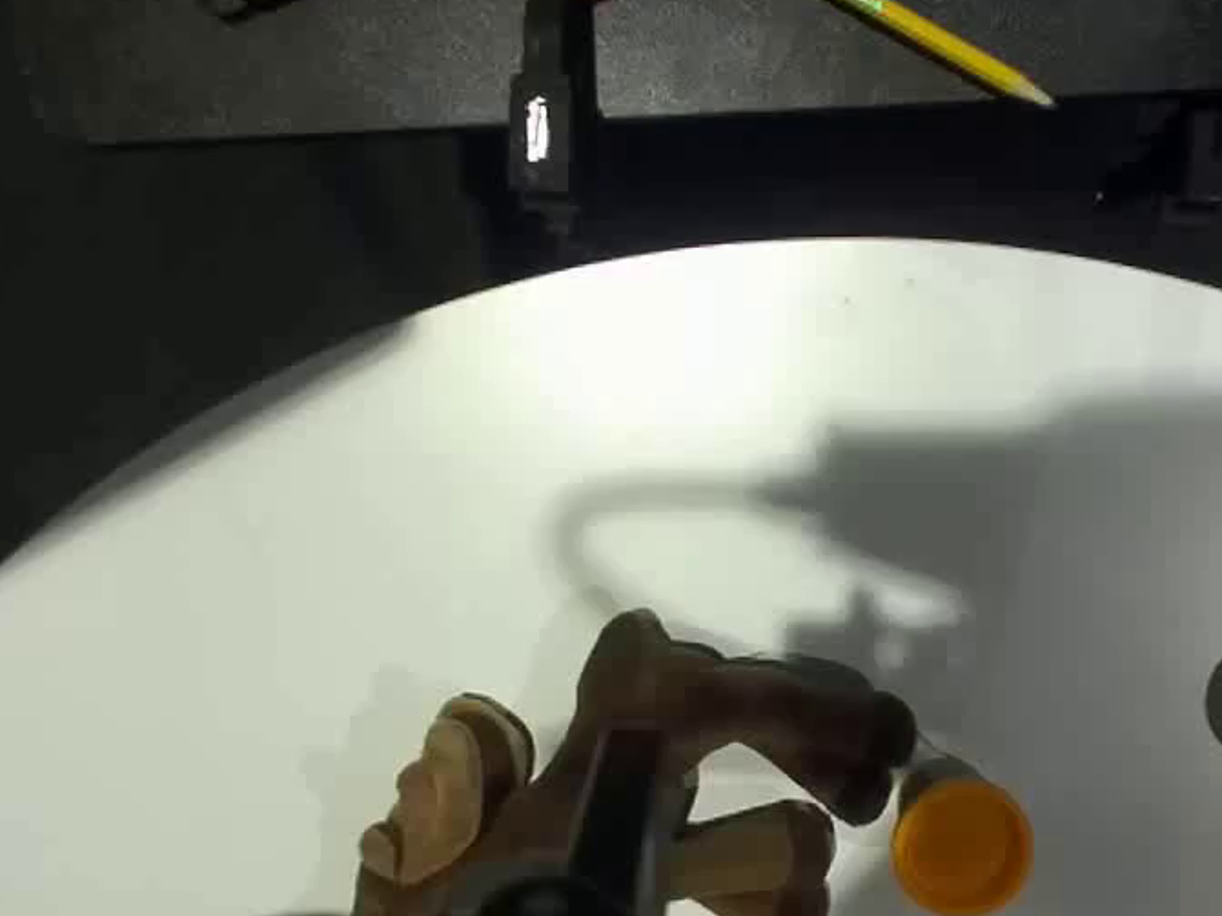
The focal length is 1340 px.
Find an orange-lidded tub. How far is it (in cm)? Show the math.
Pixel: (964, 849)
Opposite edges: (899, 806), (1022, 888)
Span in the image = sqrt((1022 - 899)**2 + (888 - 806)**2) = 148 px
Physical span ~ 5.3 cm
Depth = focal length * physical span / span in the image = 1340 * 5.3 / 148 = 48.0 cm
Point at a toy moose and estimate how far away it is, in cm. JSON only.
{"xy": [680, 698], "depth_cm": 47.4}
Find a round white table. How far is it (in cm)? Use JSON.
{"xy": [206, 620], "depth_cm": 52.1}
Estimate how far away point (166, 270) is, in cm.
125.0
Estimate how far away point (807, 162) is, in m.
1.143
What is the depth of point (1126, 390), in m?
0.502
